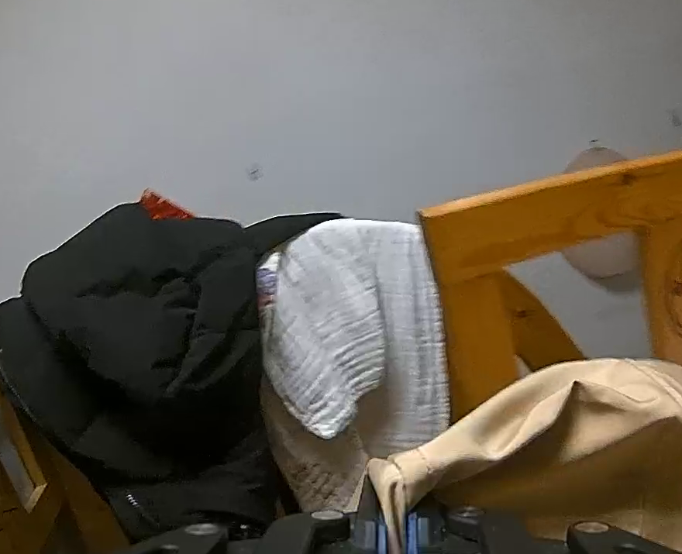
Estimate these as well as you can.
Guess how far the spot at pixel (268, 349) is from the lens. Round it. 0.8 m.
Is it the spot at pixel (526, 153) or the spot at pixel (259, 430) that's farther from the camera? The spot at pixel (526, 153).
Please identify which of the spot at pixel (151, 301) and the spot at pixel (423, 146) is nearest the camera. The spot at pixel (151, 301).
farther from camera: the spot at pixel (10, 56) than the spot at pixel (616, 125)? No.
